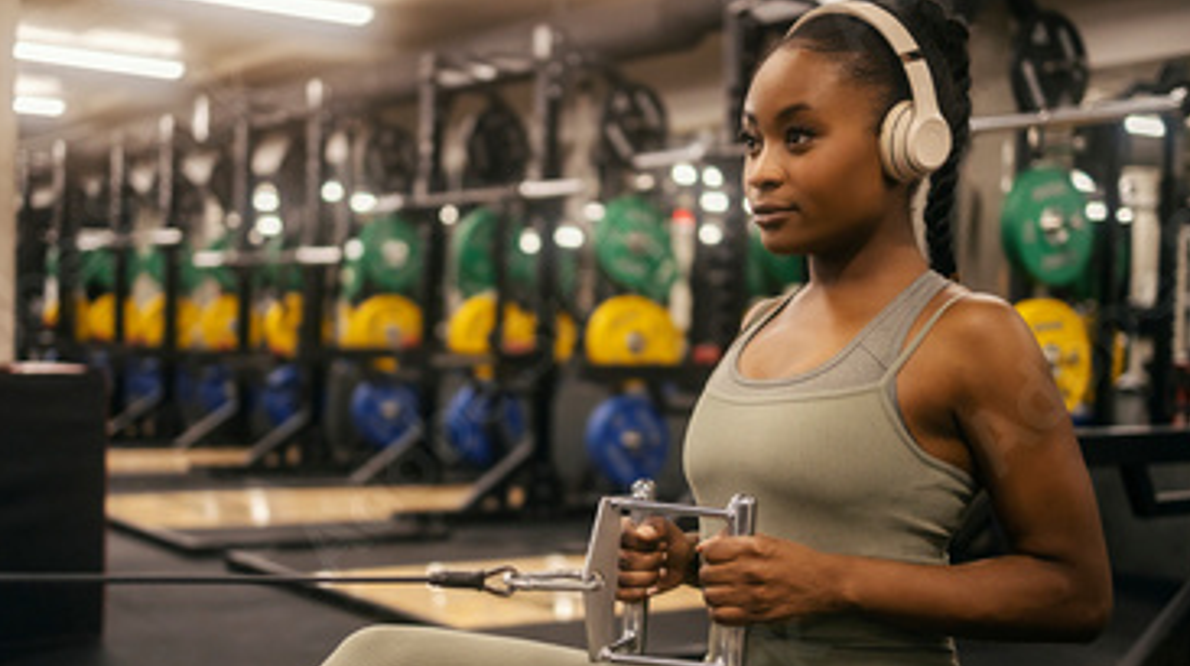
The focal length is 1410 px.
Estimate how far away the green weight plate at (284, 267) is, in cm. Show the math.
Endpoints: (278, 237), (278, 294)
True span ≈ 37.8 cm
Span in the image = 294 − 237 = 57 px
Depth = focal length × true span ÷ span in the image = 1410 × 37.8 ÷ 57 = 935.1 cm
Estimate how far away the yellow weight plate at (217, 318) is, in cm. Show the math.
Endpoints: (222, 292), (222, 350)
True span ≈ 38.7 cm
Span in the image = 350 − 292 = 58 px
Depth = focal length × true span ÷ span in the image = 1410 × 38.7 ÷ 58 = 940.8 cm
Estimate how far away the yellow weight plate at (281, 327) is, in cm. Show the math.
Endpoints: (285, 292), (278, 354)
True span ≈ 38.1 cm
Span in the image = √((285 − 278)² + (354 − 292)²) = 62 px
Depth = focal length × true span ÷ span in the image = 1410 × 38.1 ÷ 62 = 866.5 cm
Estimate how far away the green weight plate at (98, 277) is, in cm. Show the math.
Endpoints: (95, 250), (95, 298)
True span ≈ 37.7 cm
Span in the image = 298 − 250 = 48 px
Depth = focal length × true span ÷ span in the image = 1410 × 37.7 ÷ 48 = 1107.4 cm
